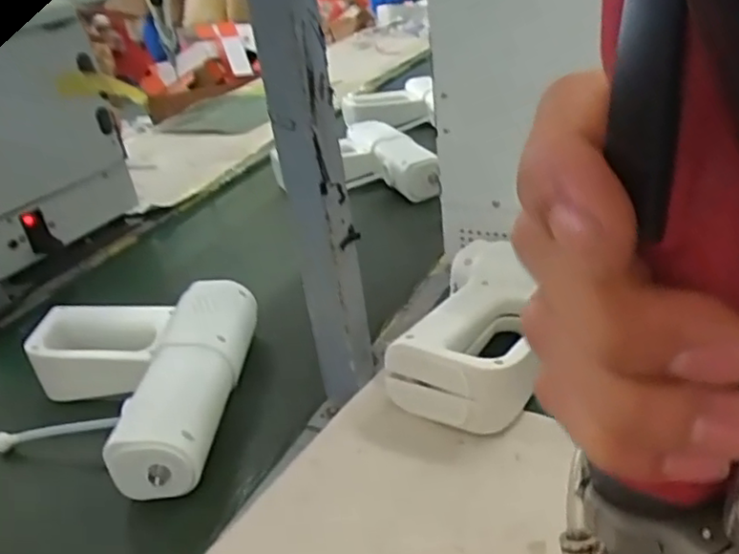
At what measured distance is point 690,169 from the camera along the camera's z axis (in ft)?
0.405

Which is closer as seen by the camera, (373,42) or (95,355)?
(95,355)

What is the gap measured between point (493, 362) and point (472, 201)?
206mm

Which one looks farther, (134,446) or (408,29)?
(408,29)

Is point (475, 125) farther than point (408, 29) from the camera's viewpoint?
No

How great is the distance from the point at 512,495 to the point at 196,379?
246mm

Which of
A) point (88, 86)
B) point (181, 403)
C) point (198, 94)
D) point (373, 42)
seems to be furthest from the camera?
point (198, 94)

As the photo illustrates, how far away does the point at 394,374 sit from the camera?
1.515ft

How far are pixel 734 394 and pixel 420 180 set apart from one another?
71.4 cm

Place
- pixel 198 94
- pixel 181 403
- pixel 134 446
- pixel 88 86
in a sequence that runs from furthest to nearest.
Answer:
pixel 198 94 > pixel 88 86 > pixel 181 403 > pixel 134 446

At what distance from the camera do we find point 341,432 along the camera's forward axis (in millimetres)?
453

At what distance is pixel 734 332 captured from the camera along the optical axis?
13.0cm

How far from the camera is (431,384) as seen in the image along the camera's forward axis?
1.471ft

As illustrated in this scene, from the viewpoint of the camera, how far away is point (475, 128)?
1.829 feet

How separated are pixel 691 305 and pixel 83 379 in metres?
0.521

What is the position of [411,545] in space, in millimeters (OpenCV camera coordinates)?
(23, 151, 378)

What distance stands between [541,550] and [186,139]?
106.7 centimetres

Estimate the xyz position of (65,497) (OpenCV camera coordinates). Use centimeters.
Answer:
(-22.0, 16.0, 48.8)

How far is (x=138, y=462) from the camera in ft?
1.427

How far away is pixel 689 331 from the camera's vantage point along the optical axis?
0.130 meters

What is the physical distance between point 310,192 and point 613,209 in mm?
311

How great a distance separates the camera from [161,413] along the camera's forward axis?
1.576ft

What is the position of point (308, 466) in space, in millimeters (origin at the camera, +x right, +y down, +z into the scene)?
(-38, 120, 427)
